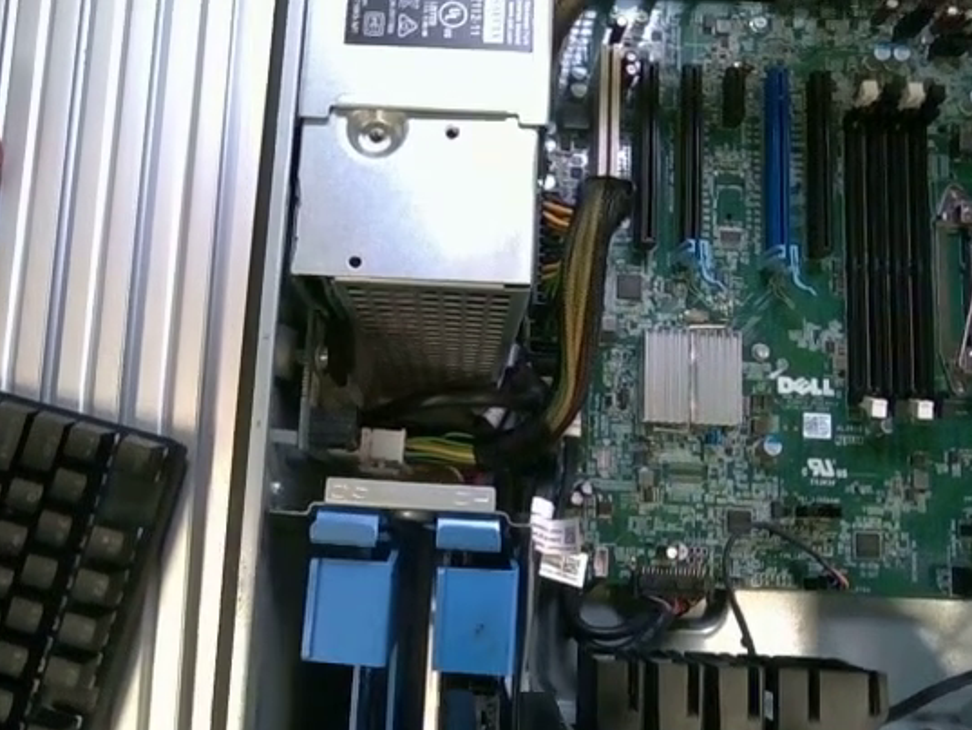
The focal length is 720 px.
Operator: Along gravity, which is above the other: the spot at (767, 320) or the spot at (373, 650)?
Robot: Of the spot at (767, 320) and the spot at (373, 650), the spot at (373, 650) is higher.
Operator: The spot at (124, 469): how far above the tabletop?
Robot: Relative to the tabletop, the height of the spot at (124, 469) is 3.2 centimetres.
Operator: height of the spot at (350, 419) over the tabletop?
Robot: Measured up from the tabletop, the spot at (350, 419) is at 13.9 centimetres.
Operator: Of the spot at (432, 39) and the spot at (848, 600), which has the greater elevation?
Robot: The one that's higher is the spot at (432, 39).
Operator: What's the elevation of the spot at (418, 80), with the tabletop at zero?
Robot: The spot at (418, 80) is 16.7 centimetres above the tabletop.
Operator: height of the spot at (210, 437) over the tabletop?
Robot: Measured up from the tabletop, the spot at (210, 437) is at 0.0 centimetres.
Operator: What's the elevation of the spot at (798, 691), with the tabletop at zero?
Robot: Measured up from the tabletop, the spot at (798, 691) is at 9.1 centimetres.
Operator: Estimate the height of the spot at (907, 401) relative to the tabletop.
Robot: The spot at (907, 401) is 2.9 centimetres above the tabletop.
